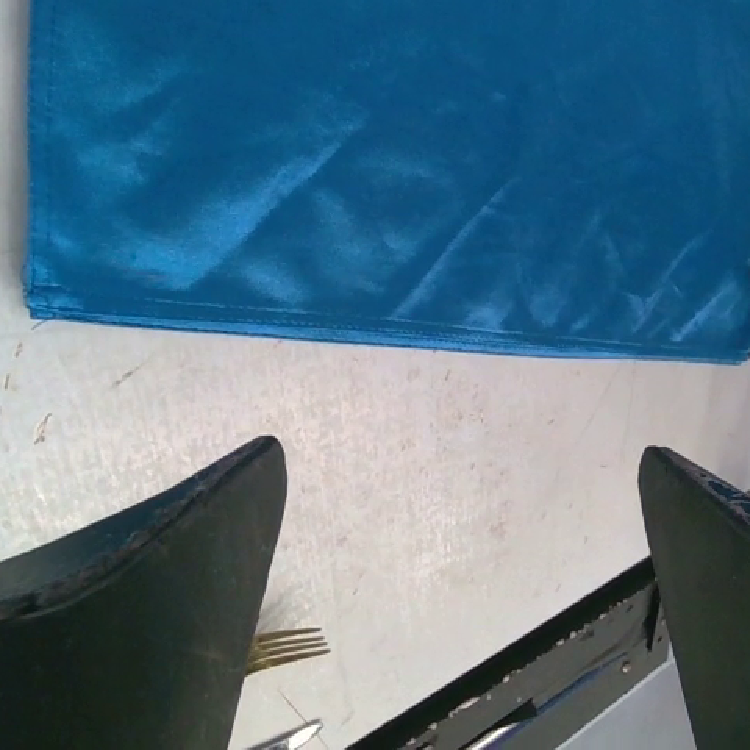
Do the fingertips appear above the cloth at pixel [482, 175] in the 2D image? No.
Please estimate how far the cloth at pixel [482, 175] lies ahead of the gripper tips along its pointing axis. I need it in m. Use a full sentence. The gripper's remaining advance to be level with the cloth is 0.19 meters.
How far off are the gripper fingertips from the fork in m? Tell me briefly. The fork sits 0.22 meters from the gripper's fingertips.
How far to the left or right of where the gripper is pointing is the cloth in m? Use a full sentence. To line the gripper up with the cloth, it needs to move 0.01 meters right.
